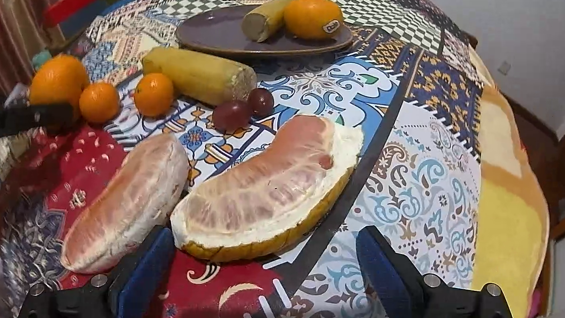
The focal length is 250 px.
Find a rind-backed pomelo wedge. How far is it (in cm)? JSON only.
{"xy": [267, 199], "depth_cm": 10.6}
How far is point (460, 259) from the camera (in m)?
0.106
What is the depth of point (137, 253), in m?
0.083
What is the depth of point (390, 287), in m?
0.072
